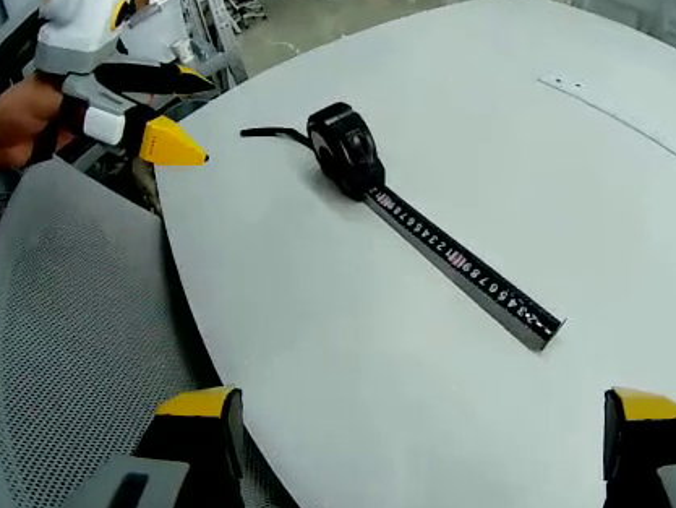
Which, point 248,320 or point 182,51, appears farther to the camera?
point 182,51

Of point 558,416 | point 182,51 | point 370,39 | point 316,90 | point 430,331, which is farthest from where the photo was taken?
point 182,51

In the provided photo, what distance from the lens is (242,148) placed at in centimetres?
46.8

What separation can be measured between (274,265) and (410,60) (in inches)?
17.01

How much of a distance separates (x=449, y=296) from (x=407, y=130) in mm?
230

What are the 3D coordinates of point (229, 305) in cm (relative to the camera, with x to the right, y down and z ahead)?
(-10.4, 4.9, 31.4)

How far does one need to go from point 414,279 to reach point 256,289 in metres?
0.144

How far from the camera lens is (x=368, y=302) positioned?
279mm

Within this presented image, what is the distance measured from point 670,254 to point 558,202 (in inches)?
5.22

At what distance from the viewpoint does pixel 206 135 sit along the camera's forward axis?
0.526 meters

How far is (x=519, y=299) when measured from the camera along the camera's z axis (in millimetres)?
230

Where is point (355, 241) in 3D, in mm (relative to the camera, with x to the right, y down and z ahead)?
(16, -12, 319)

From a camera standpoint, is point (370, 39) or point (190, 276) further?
point (370, 39)

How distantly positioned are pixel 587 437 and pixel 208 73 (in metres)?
1.241

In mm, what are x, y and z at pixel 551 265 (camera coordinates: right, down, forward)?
(179, 12, 251)

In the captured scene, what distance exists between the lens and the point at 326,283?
0.301 meters

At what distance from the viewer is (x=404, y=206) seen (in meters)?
0.314

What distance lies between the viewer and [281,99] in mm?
528

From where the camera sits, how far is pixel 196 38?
1.252 m

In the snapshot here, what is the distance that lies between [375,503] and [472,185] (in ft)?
0.978

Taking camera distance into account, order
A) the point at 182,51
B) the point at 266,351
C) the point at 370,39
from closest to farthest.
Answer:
the point at 266,351, the point at 370,39, the point at 182,51

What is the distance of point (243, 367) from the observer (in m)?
0.274
